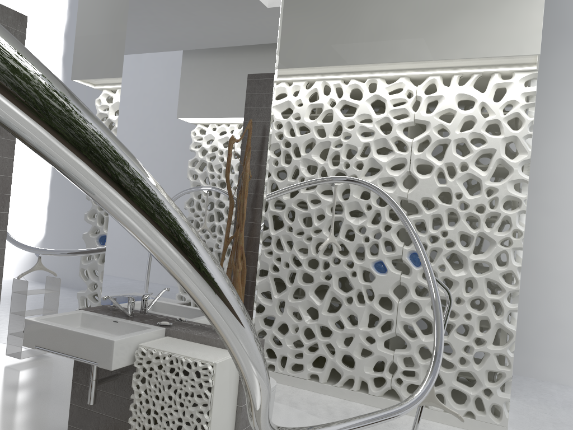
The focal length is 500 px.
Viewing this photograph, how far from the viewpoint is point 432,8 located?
13.8ft

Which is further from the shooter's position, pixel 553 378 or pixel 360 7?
pixel 553 378

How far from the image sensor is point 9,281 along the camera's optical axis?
9.65 m

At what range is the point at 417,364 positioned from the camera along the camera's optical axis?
14.8 feet

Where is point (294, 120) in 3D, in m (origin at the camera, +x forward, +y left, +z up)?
(5.17, -0.08, 0.99)

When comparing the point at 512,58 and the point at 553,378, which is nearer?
the point at 512,58

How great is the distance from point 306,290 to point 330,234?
39.0 inches

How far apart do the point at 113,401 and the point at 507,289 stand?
10.5 ft

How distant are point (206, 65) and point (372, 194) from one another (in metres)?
2.35

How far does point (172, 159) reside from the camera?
2.97 m

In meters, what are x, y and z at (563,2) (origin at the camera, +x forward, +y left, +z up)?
(6.16, -3.44, 2.64)

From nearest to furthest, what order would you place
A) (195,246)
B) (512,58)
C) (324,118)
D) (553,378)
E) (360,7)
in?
(195,246), (512,58), (360,7), (324,118), (553,378)

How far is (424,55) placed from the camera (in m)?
4.21

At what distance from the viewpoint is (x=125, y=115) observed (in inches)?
124

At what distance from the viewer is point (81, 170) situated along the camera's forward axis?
44cm

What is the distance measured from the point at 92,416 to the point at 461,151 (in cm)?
446

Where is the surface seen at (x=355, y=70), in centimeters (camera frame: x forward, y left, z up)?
(480, -67, 139)

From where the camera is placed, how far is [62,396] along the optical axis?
3.83 m

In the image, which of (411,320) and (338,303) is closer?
(411,320)

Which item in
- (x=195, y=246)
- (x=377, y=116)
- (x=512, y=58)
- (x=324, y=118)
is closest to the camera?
(x=195, y=246)

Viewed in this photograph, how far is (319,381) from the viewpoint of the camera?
4903mm

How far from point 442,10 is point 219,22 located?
2206 millimetres

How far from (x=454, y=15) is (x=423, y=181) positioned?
4.67 ft
